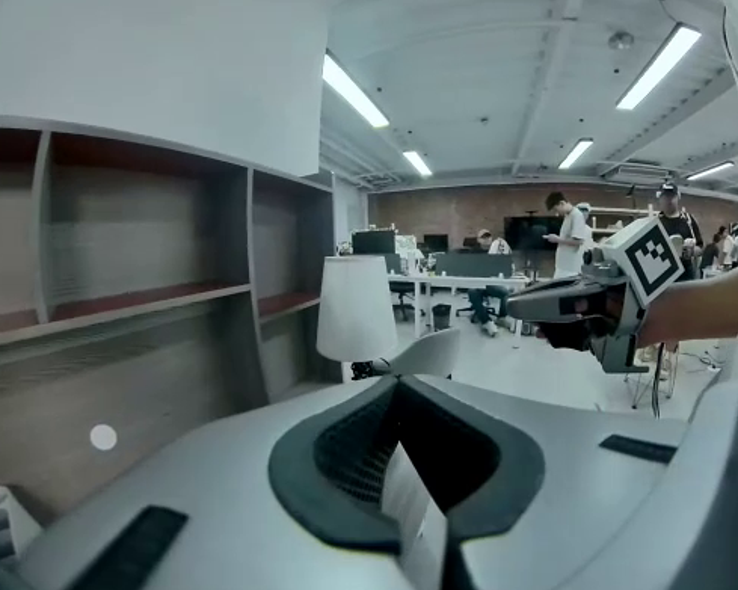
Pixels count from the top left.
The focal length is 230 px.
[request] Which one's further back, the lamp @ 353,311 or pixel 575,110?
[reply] pixel 575,110
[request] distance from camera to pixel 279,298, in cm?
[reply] 57.0
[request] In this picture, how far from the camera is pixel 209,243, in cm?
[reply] 42.2
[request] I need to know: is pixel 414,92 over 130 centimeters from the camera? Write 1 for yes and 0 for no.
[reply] 1
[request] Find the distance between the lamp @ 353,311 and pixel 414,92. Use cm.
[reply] 285.6
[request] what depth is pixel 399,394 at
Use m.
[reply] 0.103
